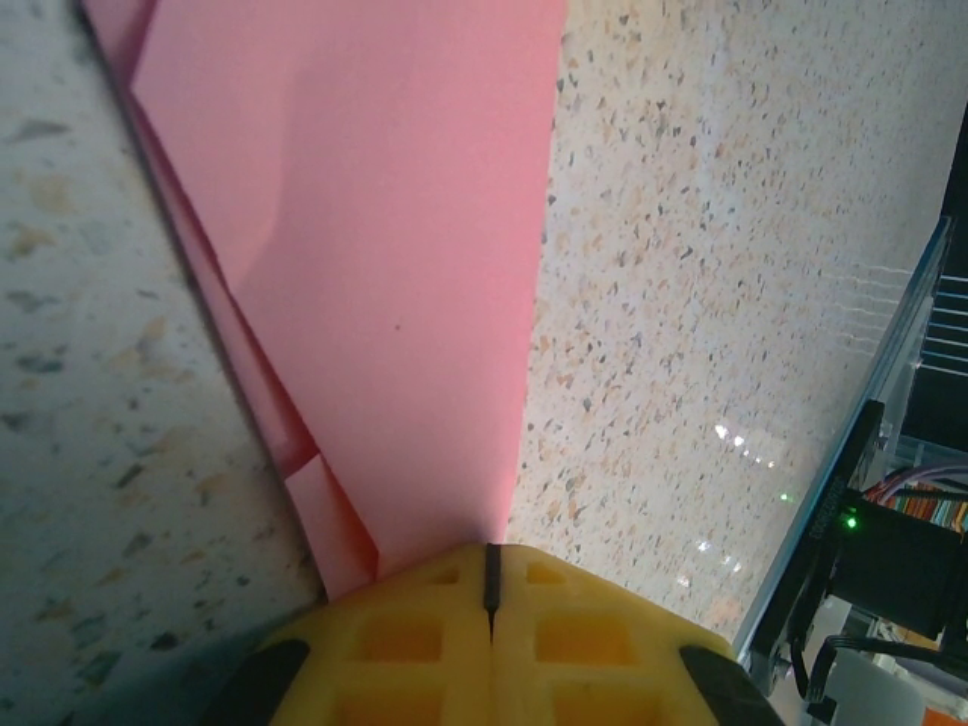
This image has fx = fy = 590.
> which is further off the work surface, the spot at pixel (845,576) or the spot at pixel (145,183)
the spot at pixel (845,576)
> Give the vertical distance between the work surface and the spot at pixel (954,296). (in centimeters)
1.6 centimeters
